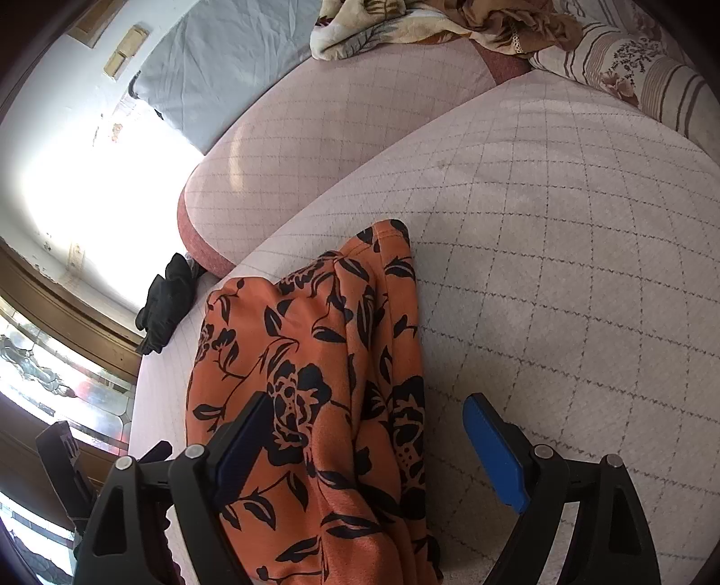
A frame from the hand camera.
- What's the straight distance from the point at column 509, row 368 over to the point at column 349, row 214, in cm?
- A string stretched from the point at column 509, row 368 to the point at column 349, row 214 would measure 24.1 cm.
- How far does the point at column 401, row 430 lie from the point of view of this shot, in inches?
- The distance from the camera to the point at column 401, row 430 is 4.7 in.
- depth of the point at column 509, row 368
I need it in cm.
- In camera coordinates, the point at column 509, row 368 has a depth of 13.0 cm.
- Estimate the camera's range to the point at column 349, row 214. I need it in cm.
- Measured from the camera, the point at column 349, row 214 is 29.9 cm away.
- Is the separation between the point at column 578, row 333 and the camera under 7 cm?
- No.
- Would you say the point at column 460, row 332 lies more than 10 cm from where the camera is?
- Yes.
